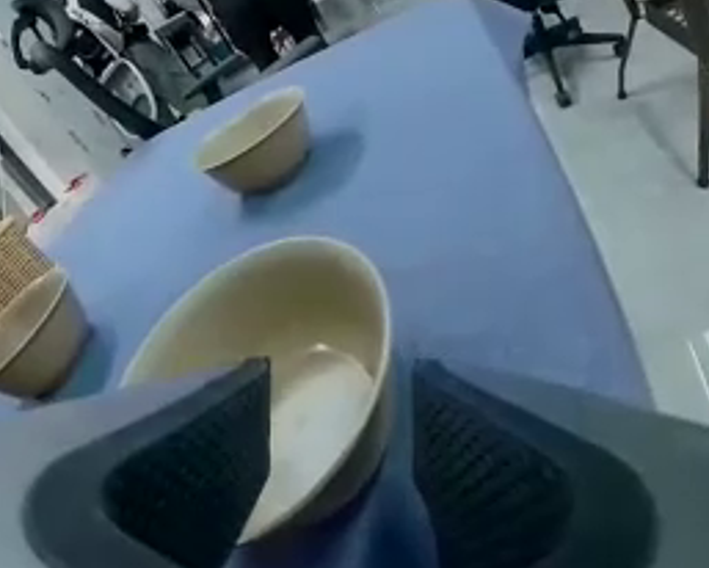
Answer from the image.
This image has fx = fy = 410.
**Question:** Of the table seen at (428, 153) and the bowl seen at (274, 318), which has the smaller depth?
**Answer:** The bowl.

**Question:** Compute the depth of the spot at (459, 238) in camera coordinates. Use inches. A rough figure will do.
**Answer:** 8 inches.

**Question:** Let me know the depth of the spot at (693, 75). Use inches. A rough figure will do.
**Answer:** 44 inches.

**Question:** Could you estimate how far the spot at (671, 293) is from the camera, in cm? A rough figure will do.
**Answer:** 84 centimetres.

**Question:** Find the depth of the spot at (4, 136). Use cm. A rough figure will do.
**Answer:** 255 centimetres.

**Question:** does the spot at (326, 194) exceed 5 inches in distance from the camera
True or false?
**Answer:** True.

